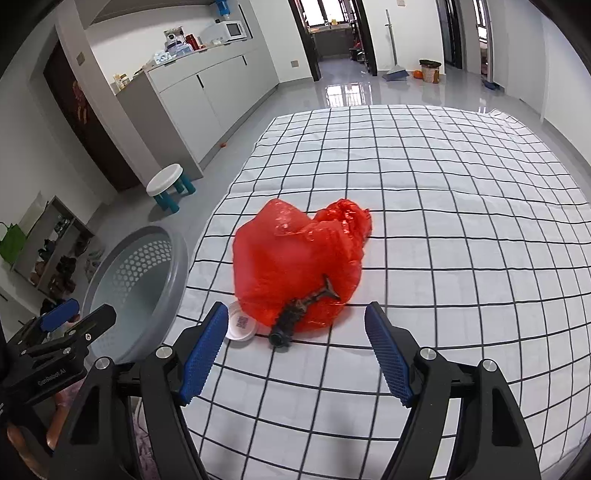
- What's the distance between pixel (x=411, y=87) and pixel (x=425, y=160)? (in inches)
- It's about 93.8 inches.
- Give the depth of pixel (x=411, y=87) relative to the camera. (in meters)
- I'd estimate 1.823 meters.
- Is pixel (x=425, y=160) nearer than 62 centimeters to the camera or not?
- Yes
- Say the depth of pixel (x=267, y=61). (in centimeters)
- It's roughly 219.5 centimeters from the lens.
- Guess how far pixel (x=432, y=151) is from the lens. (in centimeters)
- Somewhere near 30.8 centimeters.
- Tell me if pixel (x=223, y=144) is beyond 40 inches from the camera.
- Yes
